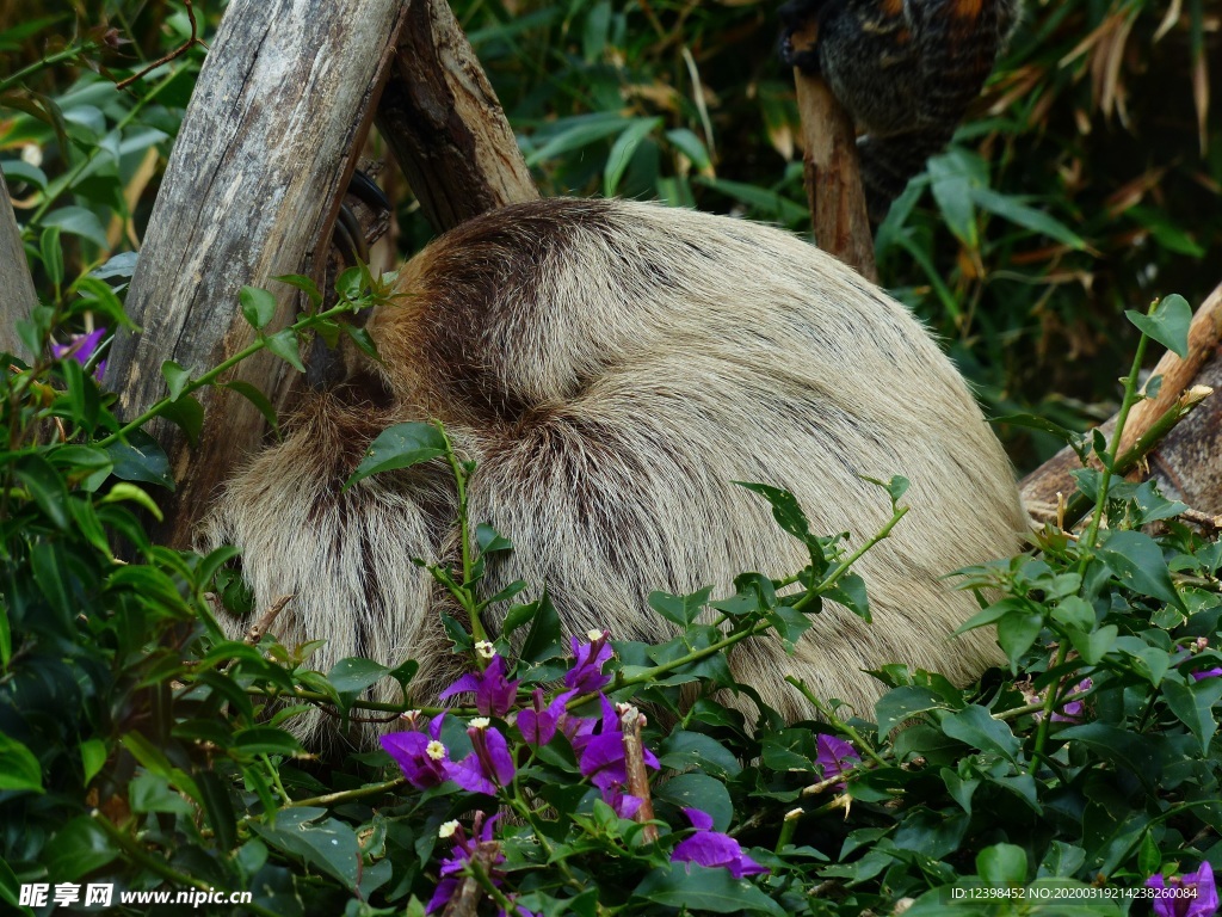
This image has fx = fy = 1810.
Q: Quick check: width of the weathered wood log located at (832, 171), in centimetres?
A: 4.0 cm
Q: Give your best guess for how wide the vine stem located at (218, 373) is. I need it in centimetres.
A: 0.4 cm
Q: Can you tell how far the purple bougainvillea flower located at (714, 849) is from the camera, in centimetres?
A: 80.0 cm
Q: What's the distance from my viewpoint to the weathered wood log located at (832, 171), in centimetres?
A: 129.0 cm
